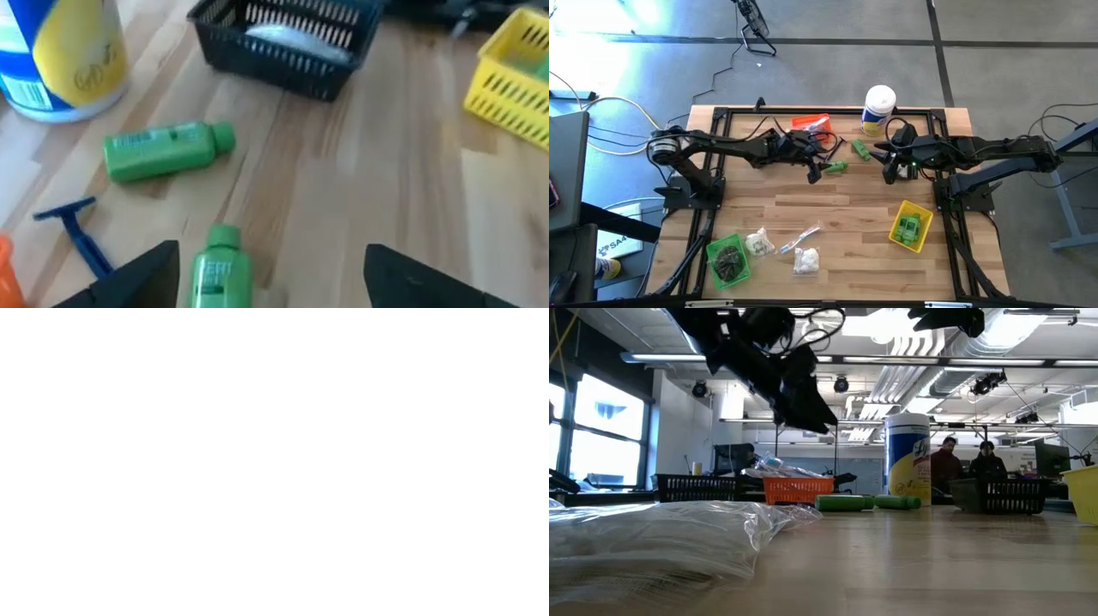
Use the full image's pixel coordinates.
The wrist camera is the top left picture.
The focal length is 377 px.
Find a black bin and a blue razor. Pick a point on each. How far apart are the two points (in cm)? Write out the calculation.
Black bin: at (290, 37), depth ≈ 32.5 cm
Blue razor: at (81, 234), depth ≈ 25.0 cm
Gap across the image ≈ 22.2 cm
Depth gap = 32.5 - 25.0 = 7.5 cm
Total distance = √(gap across the image² + depth gap²) = √(22.2² + 7.5²) = 23.4 cm
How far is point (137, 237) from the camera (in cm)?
25.9
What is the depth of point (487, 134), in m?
0.337
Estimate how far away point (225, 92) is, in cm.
35.0
